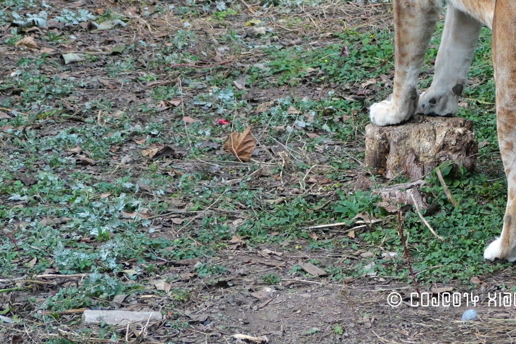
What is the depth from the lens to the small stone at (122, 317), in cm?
784.0
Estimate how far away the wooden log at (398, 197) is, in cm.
1010.9
